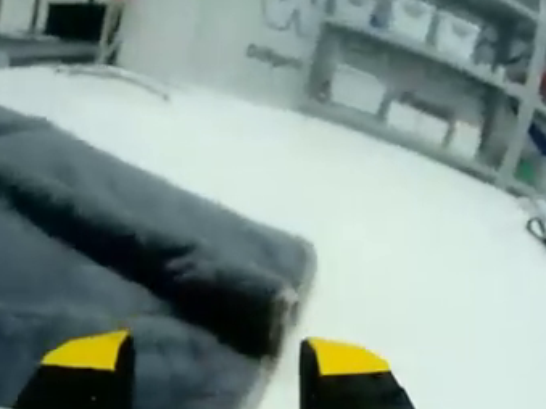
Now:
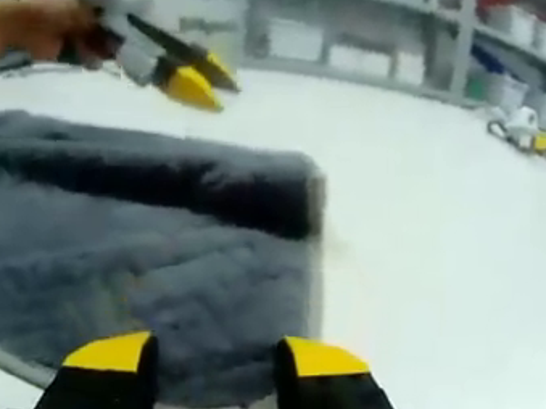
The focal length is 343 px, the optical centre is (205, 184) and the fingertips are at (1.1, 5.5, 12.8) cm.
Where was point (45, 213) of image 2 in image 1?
[12, 252]
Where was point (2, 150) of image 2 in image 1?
out of view
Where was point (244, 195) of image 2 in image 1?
[205, 292]
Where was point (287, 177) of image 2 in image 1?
[249, 287]
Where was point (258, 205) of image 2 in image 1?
[220, 305]
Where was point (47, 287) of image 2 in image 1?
out of view
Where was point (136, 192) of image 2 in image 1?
[103, 254]
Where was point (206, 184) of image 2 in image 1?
[170, 271]
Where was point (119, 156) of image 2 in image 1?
[95, 212]
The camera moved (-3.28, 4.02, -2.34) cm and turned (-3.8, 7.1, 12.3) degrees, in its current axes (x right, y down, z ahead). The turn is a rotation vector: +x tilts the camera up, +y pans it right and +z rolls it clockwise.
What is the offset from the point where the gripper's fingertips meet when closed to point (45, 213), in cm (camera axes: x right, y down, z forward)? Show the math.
In image 1: (12, 252)
Lens distortion: too large to triangulate
Depth by eye: about 20.0 cm
Right of the camera: about -10.2 cm
Down from the camera: about 1.8 cm
From the fingertips = (right, down, depth) - fingertips = (-10.2, 1.8, 20.0) - (1.1, 5.5, 12.8) = (-11.3, -3.7, 7.2) cm
Between the fingers? no
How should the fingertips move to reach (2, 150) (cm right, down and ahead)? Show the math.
In image 1: out of view, so can't triangulate
Depth by eye: about 24.4 cm
Right of the camera: about -16.7 cm
Down from the camera: about -2.8 cm
From the fingertips = (right, down, depth) - fingertips = (-16.7, -2.8, 24.4) - (1.1, 5.5, 12.8) = (-17.8, -8.3, 11.6) cm
Between the fingers? no
